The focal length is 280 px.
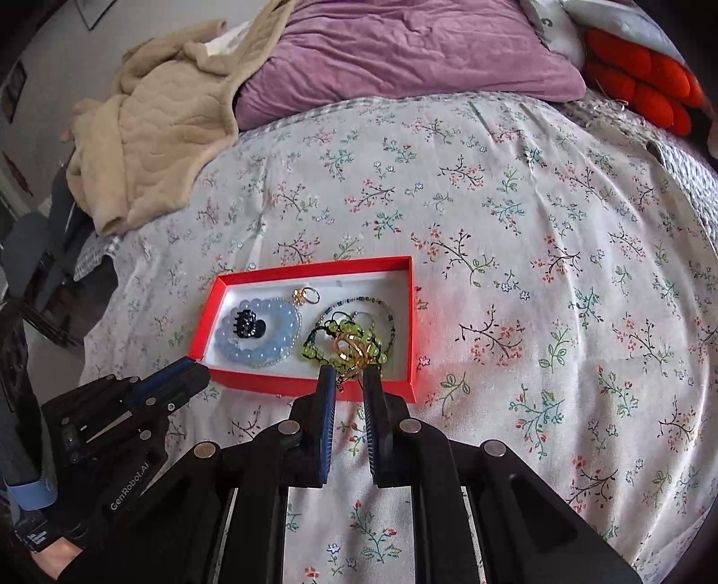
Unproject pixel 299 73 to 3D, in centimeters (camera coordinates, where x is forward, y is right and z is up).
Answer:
(43.0, -10.9, 48.9)

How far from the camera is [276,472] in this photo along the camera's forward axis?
0.198 ft

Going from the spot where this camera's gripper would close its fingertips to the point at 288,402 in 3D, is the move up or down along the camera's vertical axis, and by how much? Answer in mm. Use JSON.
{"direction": "down", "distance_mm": 46}

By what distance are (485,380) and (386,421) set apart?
0.13 m

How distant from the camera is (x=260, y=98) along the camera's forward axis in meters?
0.47

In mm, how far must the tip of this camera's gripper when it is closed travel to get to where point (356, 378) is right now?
45

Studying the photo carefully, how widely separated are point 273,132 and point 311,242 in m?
0.30

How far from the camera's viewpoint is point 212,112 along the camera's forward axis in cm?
45.1

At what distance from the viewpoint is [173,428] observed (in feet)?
0.74

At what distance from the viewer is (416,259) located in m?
0.25

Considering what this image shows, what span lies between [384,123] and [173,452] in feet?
1.62

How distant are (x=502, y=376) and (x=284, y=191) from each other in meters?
0.34

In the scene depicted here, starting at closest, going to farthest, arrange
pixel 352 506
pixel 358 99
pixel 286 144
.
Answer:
pixel 352 506, pixel 286 144, pixel 358 99

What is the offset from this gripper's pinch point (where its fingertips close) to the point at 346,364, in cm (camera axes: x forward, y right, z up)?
(4.5, -0.4, -0.2)

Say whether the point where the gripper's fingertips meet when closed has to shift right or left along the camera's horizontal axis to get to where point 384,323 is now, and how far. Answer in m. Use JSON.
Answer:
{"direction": "right", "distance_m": 0.022}

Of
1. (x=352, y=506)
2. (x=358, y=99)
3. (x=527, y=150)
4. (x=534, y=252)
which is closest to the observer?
(x=352, y=506)

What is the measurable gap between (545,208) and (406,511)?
0.31 metres

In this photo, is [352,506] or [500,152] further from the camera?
[500,152]

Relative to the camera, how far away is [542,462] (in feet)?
0.44

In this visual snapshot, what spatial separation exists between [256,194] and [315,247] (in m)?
0.16

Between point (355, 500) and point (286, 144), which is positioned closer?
point (355, 500)

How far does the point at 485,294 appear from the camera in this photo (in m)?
0.21

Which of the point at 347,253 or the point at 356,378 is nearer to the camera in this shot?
the point at 356,378

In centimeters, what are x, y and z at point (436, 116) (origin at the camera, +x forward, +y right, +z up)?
(31.6, 12.2, 26.7)

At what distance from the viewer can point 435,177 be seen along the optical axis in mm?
290

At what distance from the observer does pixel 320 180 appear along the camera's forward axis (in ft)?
1.10

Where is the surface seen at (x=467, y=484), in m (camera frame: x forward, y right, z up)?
(0.063, 0.034, -0.053)
